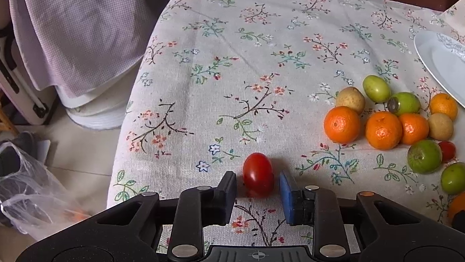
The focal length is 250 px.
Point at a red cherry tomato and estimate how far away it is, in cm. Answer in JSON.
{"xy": [258, 172], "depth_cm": 15.5}
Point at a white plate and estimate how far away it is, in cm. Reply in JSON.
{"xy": [457, 68], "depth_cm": 29.3}
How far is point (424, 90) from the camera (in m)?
0.257
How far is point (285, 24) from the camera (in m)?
0.313
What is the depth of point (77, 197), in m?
0.443
